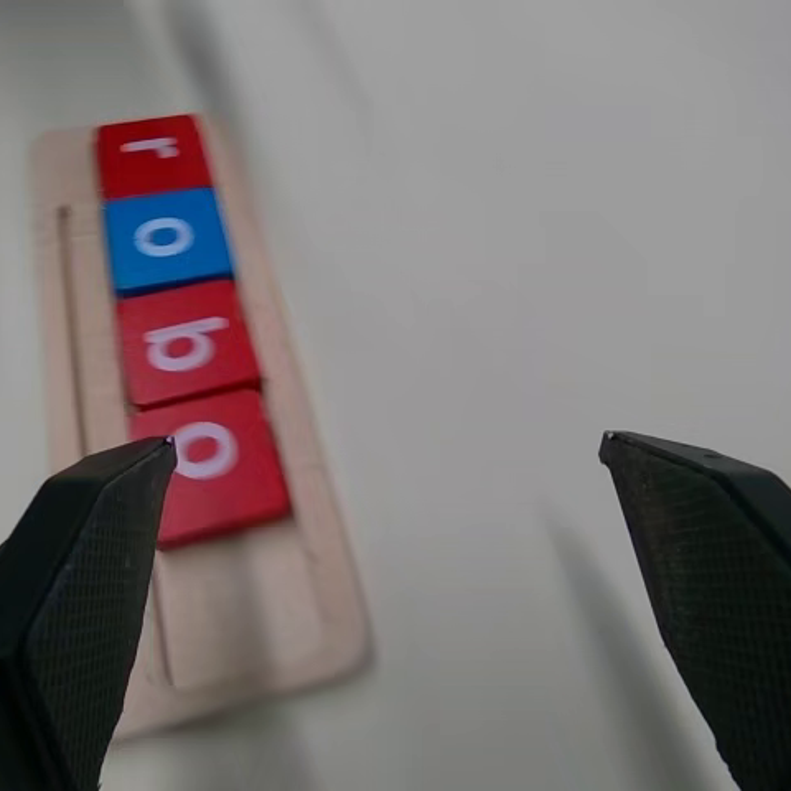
is the blue tile thinner than 2 inches across
Answer yes or no. yes
I'd like the distance from the camera to the blue tile. Roughly is fine. Tell me briefly. The blue tile is at a depth of 7 inches.
